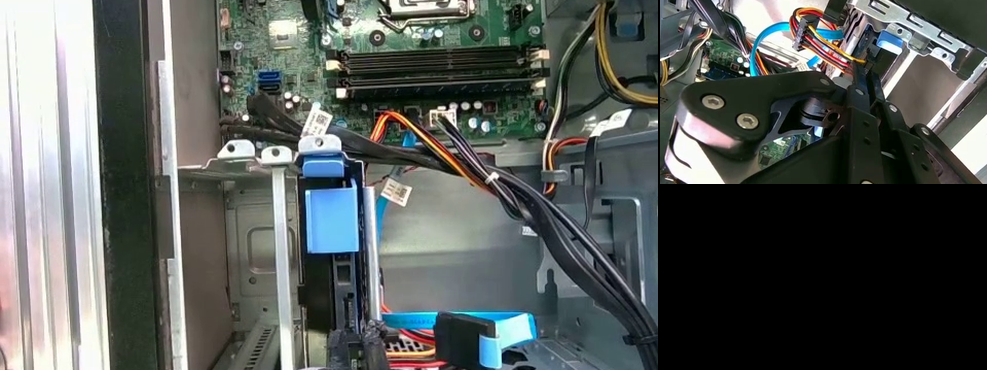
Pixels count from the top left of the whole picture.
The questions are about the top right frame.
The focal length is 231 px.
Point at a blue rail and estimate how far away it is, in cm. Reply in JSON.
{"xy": [888, 42], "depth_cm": 14.5}
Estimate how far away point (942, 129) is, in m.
0.168
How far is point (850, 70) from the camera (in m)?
0.149
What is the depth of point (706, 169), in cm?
6.8
